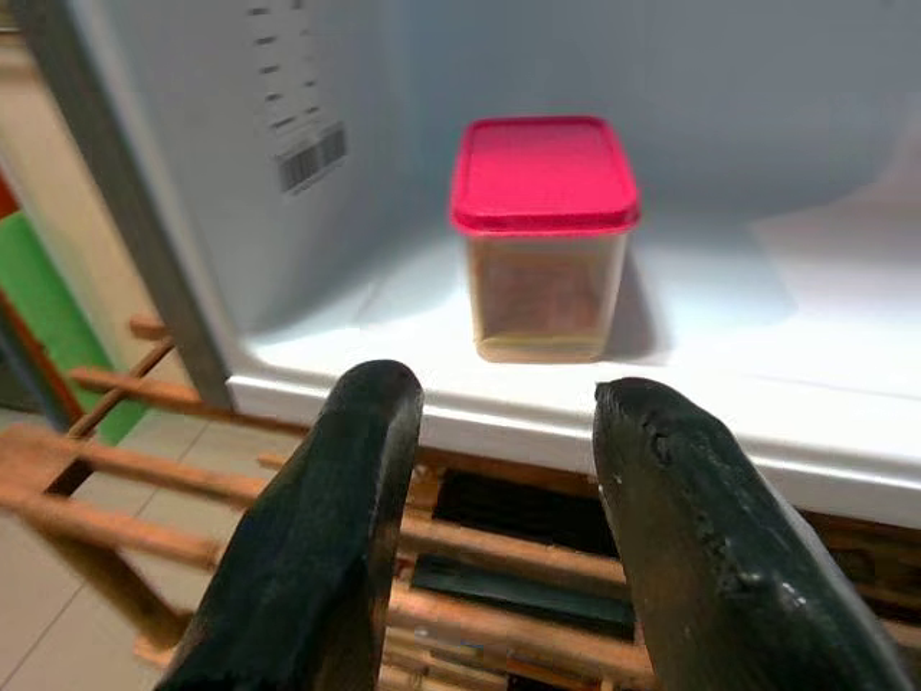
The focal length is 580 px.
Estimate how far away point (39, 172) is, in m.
0.80
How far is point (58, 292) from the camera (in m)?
0.92
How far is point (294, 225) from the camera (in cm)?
25.4
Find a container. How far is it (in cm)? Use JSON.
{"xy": [543, 238], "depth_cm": 17.7}
